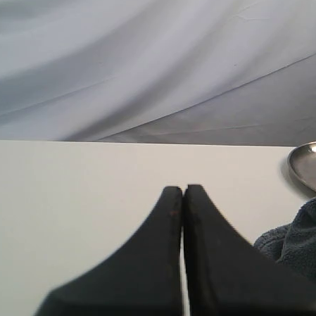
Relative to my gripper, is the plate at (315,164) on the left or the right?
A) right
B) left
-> A
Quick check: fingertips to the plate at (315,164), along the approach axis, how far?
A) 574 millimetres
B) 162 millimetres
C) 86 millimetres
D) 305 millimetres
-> D
